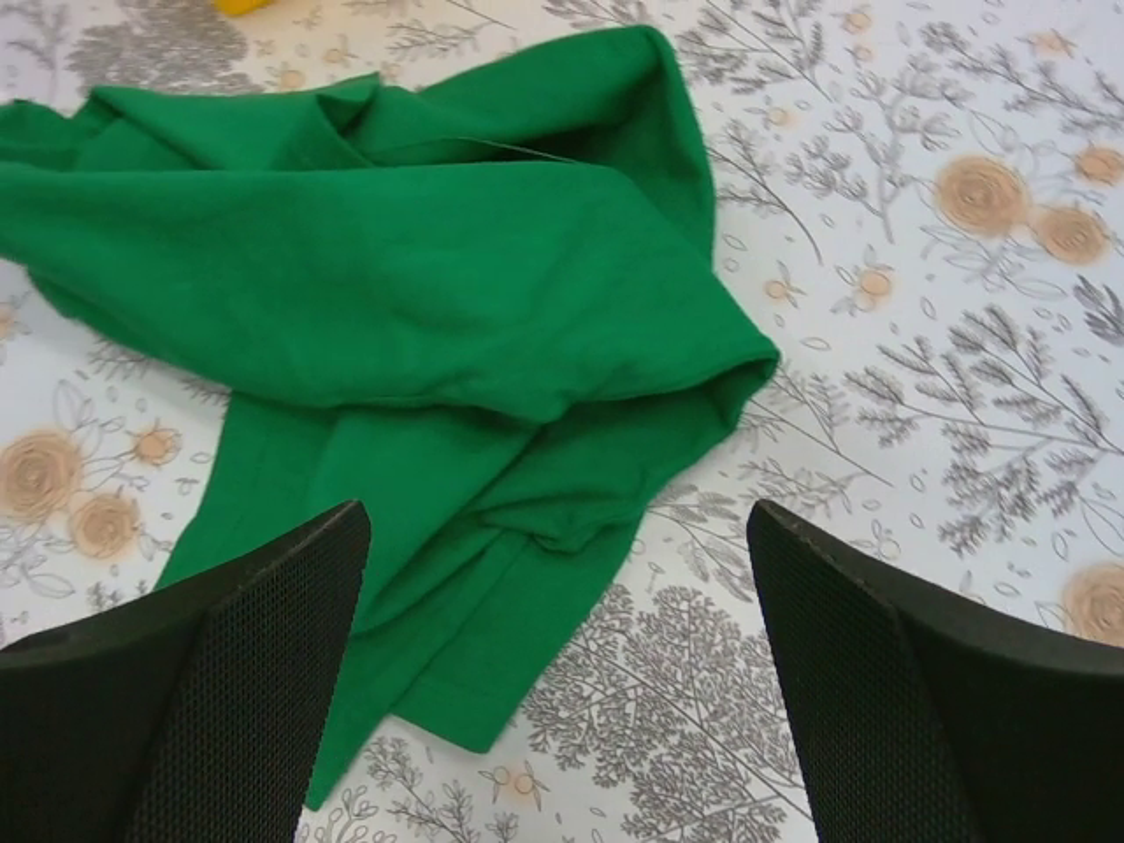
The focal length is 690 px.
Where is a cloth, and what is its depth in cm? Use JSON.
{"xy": [466, 320], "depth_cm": 23.1}
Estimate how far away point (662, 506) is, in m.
0.276
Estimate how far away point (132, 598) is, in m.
0.280
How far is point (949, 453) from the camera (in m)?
0.274
